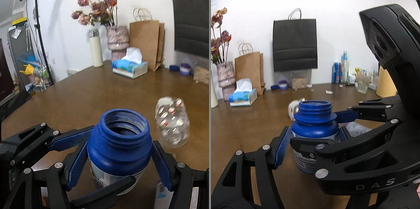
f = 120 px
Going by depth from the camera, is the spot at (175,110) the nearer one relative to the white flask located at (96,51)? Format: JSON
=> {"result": true}
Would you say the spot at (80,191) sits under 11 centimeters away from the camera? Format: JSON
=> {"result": false}
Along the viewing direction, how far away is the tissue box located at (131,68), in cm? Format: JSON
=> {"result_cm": 44.4}
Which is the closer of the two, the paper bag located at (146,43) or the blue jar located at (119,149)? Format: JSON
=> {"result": "blue jar"}
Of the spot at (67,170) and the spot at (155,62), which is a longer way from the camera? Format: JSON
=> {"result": "spot at (155,62)"}
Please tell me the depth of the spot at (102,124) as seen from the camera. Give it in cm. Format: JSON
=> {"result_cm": 9.1}
